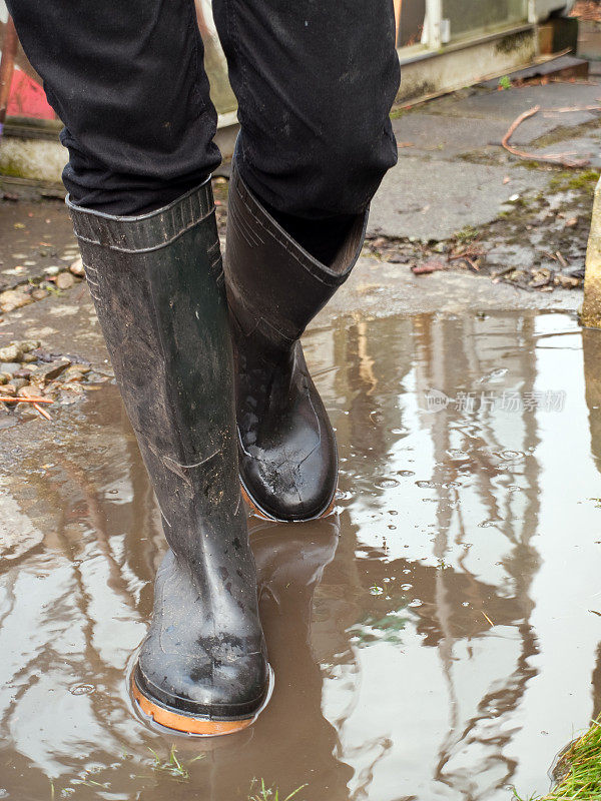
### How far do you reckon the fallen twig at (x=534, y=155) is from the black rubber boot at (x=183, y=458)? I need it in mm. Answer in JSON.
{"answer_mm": 1406}

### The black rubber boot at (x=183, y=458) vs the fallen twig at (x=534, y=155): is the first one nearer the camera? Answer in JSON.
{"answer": true}

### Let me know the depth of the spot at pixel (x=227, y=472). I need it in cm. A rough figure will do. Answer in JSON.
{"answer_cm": 108}

